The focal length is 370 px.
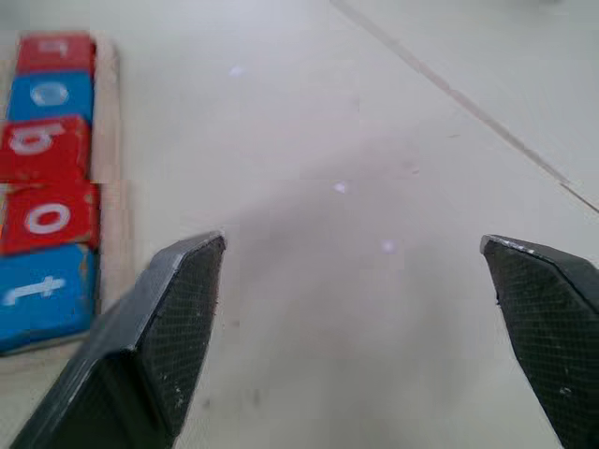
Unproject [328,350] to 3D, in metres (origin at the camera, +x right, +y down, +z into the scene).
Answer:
(0.012, 0.044, 0.127)

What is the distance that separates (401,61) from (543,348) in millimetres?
204

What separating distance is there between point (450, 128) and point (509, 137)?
35 mm

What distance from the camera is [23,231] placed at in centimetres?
12.6

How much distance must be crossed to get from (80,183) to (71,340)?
0.060 meters

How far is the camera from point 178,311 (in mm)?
70

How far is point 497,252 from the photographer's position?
0.321 ft

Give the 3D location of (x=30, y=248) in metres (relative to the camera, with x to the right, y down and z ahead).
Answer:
(-0.088, 0.008, 0.122)

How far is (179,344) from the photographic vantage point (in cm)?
6.9

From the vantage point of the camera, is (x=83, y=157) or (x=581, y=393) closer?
(x=581, y=393)

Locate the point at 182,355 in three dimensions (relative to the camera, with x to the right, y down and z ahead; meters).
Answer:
(-0.022, 0.026, 0.071)

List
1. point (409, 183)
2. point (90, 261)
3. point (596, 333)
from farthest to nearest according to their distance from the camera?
point (409, 183), point (90, 261), point (596, 333)

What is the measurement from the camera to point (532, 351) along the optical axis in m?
0.081

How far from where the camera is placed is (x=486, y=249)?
0.341 feet

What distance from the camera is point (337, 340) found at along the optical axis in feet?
0.424

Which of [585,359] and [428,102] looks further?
[428,102]

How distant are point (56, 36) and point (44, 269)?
14.7cm

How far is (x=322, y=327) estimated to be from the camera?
0.131 meters

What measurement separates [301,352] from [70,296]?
0.077 metres

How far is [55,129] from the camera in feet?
0.507

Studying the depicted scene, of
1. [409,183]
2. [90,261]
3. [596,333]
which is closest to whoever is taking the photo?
[596,333]

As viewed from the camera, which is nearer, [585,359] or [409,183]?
[585,359]
